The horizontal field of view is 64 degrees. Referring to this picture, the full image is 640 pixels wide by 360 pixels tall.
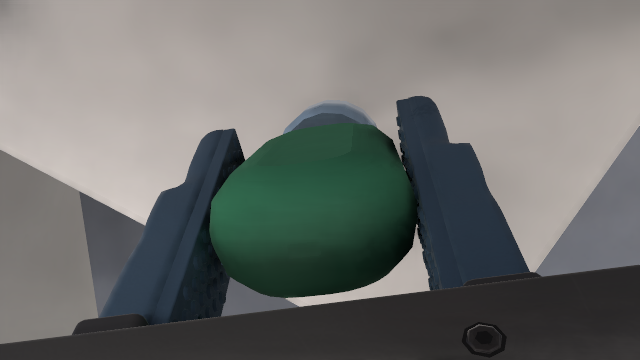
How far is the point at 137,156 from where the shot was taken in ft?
0.870

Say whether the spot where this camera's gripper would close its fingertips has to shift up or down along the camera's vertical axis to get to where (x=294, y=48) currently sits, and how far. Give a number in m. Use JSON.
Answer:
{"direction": "up", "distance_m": 0.052}

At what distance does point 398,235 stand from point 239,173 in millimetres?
36

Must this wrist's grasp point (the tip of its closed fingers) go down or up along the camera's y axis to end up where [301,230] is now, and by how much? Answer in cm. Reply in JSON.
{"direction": "down", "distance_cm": 2.0}

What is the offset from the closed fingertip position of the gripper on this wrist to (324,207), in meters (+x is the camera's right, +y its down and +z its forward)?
(0.001, 0.016, -0.057)

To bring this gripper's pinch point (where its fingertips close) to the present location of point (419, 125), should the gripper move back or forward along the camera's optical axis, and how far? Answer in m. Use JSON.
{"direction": "back", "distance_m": 0.025}

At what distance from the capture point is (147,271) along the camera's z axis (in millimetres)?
100

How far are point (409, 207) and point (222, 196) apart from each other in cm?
3.8

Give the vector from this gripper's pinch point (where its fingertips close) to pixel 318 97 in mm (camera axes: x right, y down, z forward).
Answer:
(-1, -29, 98)

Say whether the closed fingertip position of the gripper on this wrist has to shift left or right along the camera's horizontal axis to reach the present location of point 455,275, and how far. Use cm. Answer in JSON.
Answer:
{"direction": "right", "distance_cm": 2.2}

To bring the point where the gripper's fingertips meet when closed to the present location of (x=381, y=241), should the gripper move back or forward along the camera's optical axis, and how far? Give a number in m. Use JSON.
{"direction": "back", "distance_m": 0.055}

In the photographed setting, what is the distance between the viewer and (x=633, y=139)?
1.015 meters

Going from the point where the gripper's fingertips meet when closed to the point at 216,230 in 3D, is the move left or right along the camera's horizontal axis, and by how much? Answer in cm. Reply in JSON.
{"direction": "left", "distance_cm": 2.1}

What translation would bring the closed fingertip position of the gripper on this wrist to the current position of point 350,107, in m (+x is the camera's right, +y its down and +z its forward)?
(0.011, -0.015, 0.031)

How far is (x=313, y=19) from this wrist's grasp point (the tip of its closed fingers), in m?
0.110

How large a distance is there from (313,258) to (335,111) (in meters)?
0.086

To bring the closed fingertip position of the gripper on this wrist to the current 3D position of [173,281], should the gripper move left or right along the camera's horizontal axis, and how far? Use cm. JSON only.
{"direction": "left", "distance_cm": 2.8}

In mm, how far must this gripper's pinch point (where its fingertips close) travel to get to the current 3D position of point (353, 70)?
104

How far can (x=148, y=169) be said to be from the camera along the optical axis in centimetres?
26.7

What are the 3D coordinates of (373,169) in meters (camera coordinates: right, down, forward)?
(0.011, -0.002, 0.102)
